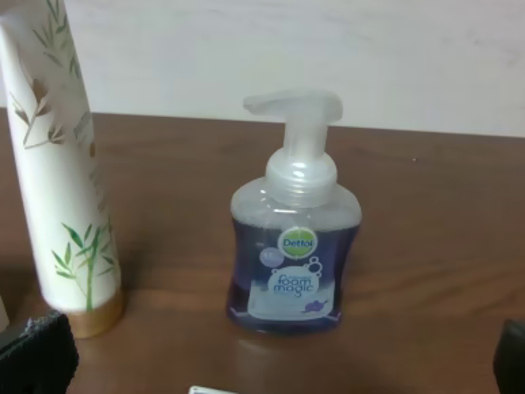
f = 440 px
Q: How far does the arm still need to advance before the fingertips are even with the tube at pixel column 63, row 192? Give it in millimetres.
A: 140
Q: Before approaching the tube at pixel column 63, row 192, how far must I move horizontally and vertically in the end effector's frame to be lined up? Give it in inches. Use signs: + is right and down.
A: (-4.5, 1.0)
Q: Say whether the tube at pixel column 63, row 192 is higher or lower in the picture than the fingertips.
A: higher
